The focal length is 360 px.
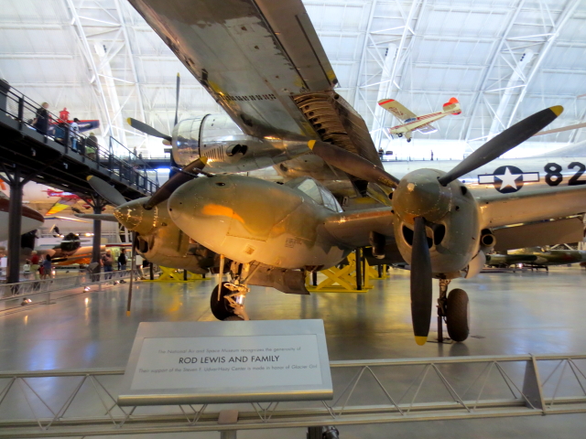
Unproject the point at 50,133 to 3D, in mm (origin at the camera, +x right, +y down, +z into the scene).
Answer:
(-8015, -2863, 11758)

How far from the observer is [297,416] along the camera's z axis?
8.78ft

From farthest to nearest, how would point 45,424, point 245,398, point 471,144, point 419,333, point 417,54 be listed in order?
point 471,144 > point 417,54 > point 419,333 > point 45,424 > point 245,398

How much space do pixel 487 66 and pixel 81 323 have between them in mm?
38068

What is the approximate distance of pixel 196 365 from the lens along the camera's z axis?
2.44 metres

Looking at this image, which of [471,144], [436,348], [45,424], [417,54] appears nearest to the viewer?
[45,424]

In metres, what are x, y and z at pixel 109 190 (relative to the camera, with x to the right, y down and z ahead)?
(-4.27, -0.67, 8.26)

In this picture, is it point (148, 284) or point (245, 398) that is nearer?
point (245, 398)

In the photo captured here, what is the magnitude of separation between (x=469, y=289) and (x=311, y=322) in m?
15.3

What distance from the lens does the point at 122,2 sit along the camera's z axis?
2831cm

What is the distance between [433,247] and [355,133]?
3039mm

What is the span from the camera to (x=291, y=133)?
293 inches

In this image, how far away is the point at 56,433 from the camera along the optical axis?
2.52m

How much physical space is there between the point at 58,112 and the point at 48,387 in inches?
1539

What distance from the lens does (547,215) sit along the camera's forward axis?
5.25 metres

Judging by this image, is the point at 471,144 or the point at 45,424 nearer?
the point at 45,424

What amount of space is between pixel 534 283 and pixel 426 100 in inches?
987

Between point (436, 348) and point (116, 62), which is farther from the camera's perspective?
point (116, 62)

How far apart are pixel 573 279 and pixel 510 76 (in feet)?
78.8

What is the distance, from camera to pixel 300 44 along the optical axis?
5082 millimetres

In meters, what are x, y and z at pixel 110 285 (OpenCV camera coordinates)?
(-8.62, 3.13, 16.77)

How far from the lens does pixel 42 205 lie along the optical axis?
33719 mm

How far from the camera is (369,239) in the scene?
6.61 meters
